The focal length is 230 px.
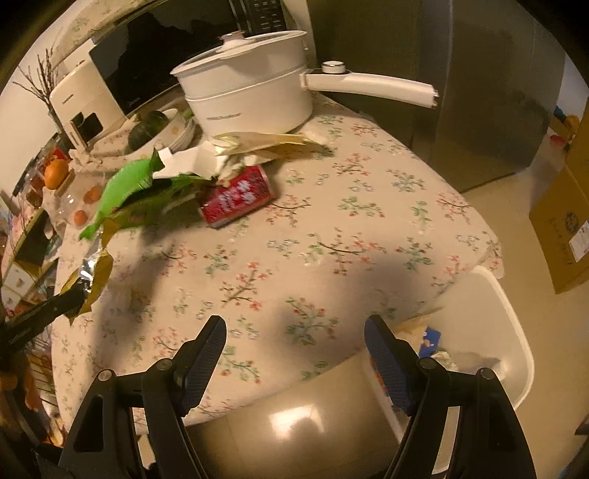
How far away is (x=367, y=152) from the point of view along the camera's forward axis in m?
0.299

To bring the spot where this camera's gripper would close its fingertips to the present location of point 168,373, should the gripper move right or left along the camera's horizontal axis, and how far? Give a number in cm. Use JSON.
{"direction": "left", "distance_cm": 4.7}

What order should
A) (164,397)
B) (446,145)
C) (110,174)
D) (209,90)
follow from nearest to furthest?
(164,397) → (209,90) → (446,145) → (110,174)

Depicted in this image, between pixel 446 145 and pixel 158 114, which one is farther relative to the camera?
pixel 446 145

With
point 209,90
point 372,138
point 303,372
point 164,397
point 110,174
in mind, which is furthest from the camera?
point 110,174

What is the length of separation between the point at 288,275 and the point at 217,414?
163mm

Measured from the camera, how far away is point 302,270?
0.227 m

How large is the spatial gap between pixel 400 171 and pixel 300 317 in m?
0.233

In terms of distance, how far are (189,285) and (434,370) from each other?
249 mm

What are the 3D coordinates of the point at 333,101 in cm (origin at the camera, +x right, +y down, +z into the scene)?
(8.0, -33.2, 39.8)

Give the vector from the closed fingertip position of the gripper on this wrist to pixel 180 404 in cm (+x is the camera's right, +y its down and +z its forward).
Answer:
(-4.0, 1.3, -7.2)

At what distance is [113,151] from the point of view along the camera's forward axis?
17.08 inches

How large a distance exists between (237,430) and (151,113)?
0.704 meters

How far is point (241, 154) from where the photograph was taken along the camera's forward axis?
0.892ft

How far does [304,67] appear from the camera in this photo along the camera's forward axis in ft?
0.865

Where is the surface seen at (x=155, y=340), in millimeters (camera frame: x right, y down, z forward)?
(-163, 97, 216)

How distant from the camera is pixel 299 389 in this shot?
0.437 m

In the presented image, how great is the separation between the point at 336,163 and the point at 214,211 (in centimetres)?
17.7

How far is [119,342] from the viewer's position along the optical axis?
0.222m

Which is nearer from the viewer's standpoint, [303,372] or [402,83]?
[303,372]

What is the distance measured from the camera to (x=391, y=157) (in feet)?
0.944

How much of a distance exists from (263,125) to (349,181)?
0.547 ft

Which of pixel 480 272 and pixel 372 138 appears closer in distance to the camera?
pixel 480 272

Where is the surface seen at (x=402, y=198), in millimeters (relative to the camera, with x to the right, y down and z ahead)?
(131, -73, 249)

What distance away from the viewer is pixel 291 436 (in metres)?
0.386

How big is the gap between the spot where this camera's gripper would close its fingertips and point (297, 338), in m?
0.075

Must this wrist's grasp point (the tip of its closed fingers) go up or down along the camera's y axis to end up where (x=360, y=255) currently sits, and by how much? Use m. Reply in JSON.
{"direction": "up", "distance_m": 0.038}
